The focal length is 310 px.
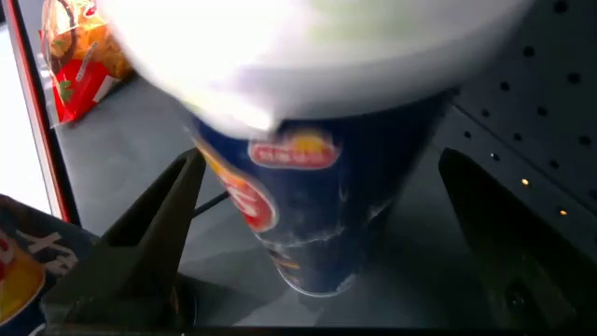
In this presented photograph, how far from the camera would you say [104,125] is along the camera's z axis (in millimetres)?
304

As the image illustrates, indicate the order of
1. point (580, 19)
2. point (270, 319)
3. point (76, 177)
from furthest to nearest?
point (76, 177) > point (270, 319) > point (580, 19)

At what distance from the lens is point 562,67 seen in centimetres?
15.9

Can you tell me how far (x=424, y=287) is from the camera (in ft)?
0.69

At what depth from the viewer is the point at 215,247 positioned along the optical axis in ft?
0.76

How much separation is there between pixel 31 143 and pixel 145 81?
12.3 centimetres

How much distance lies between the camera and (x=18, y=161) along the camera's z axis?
0.971 feet

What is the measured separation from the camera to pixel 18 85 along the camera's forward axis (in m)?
0.35

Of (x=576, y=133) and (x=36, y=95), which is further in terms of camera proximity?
(x=36, y=95)

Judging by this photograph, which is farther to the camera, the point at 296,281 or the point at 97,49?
the point at 97,49

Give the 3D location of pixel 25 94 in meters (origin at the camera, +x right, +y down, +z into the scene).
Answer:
(-0.297, -0.082, 0.336)

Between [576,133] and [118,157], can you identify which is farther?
[118,157]

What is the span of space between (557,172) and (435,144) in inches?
3.55

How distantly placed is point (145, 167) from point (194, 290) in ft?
0.40

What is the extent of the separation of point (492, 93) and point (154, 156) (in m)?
0.27

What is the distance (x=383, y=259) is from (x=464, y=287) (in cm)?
5.5

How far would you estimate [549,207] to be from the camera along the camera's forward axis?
20.4 cm

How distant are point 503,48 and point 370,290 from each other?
17.3 cm

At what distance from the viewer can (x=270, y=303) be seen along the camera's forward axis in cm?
21.0

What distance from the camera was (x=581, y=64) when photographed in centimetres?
15.2

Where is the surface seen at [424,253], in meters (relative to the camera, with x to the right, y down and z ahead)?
(0.093, 0.061, 0.223)

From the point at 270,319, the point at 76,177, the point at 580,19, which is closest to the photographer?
the point at 580,19

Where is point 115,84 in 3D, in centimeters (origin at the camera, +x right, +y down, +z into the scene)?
(-19.1, -8.9, 32.3)
